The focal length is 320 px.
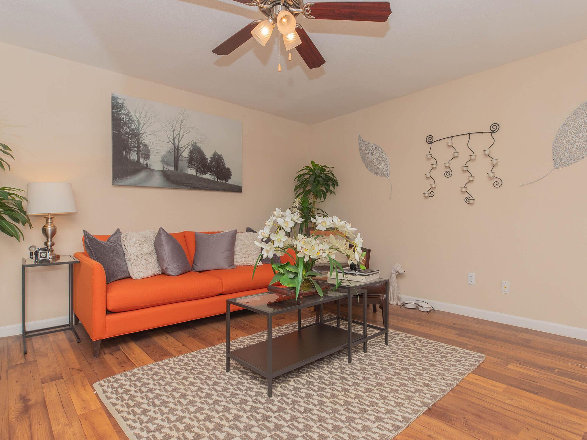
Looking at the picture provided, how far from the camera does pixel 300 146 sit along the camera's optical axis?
5330mm

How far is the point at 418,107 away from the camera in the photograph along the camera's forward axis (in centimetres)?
398

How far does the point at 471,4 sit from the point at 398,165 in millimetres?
2026

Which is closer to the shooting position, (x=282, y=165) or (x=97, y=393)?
(x=97, y=393)

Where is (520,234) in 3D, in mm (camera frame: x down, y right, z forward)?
(146, 2238, 3193)

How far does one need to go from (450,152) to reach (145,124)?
3.49 m

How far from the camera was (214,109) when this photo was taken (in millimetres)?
4214

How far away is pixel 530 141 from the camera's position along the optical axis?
123 inches

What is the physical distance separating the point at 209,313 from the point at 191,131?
225 centimetres

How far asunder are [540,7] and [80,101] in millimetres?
4074

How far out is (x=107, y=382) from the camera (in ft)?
6.46

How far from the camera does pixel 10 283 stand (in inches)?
113

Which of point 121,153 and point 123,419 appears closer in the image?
point 123,419

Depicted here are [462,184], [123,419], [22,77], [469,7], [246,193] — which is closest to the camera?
[123,419]

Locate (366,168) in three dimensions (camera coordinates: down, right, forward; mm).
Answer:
(-731, 1031, 4561)

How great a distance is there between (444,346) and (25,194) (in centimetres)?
392

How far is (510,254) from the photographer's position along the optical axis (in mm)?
3255

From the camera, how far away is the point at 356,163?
469 cm

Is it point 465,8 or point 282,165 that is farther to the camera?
point 282,165

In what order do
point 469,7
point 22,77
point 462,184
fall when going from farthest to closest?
point 462,184
point 22,77
point 469,7

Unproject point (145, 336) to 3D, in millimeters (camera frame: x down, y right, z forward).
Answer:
(1033, -1312, 2833)

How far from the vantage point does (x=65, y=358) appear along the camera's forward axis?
2355 millimetres

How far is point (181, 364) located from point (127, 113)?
2.71 meters
